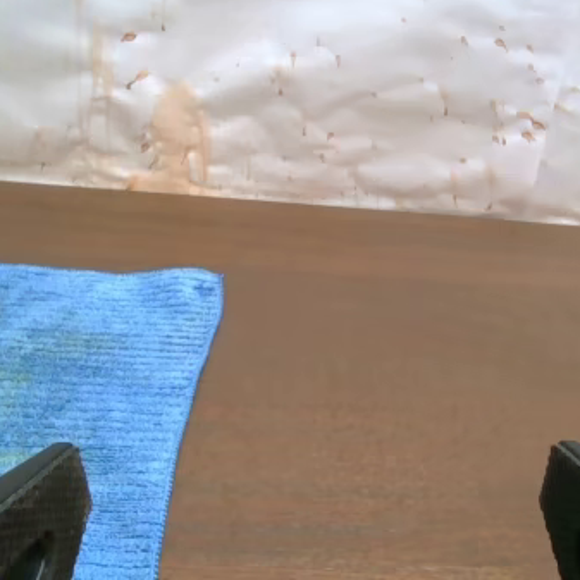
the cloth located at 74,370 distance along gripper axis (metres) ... 0.207
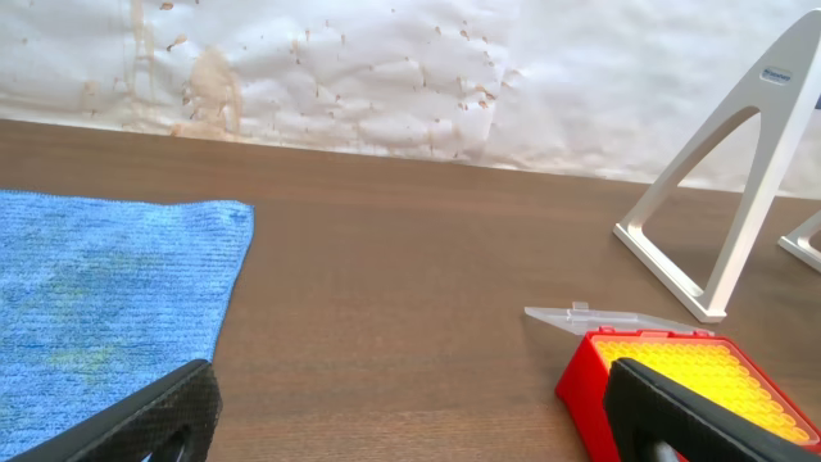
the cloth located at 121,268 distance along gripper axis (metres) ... 0.200
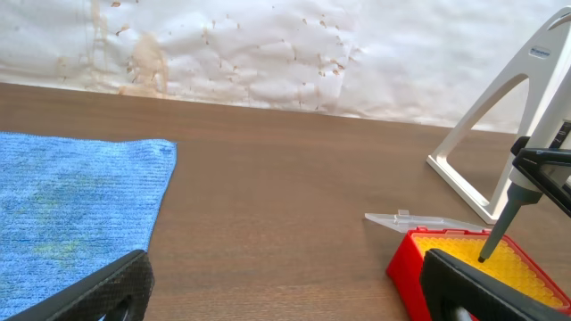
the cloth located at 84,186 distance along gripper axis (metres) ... 0.200
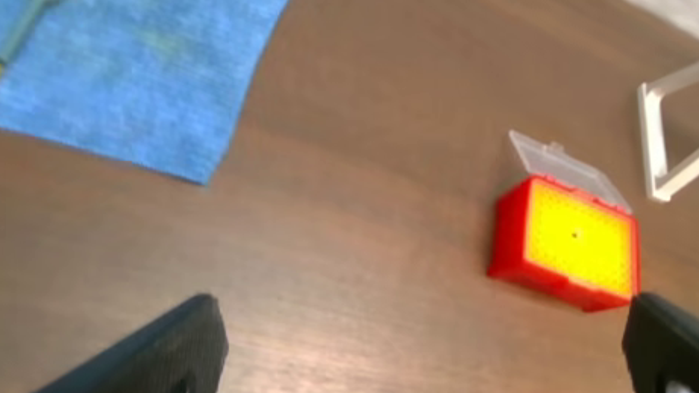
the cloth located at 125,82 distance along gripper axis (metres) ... 0.277
